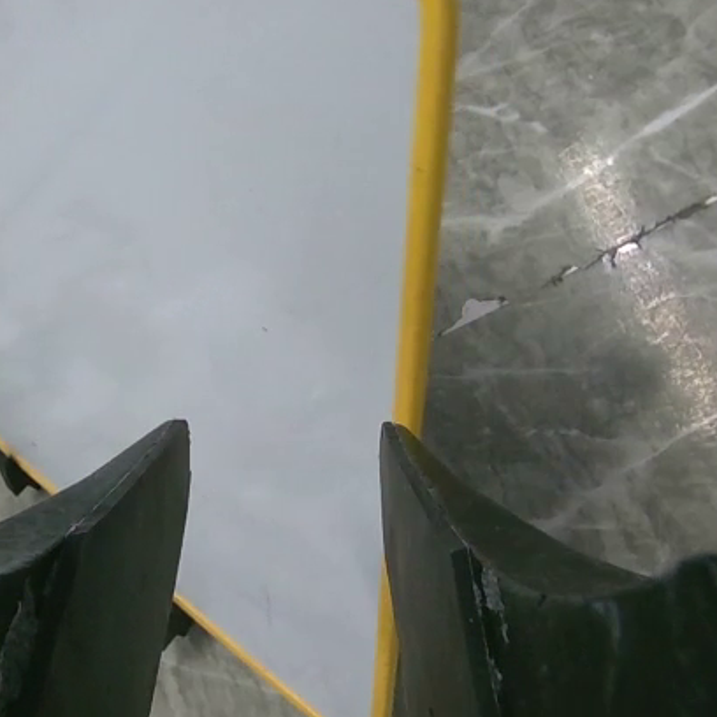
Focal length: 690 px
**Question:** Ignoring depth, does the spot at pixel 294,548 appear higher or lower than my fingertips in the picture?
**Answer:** Lower.

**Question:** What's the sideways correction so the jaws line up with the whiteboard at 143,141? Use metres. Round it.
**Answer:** Left 0.04 metres.

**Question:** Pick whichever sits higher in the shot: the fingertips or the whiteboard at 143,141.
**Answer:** The whiteboard at 143,141.

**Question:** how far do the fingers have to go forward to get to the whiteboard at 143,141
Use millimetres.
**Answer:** Approximately 95 millimetres.

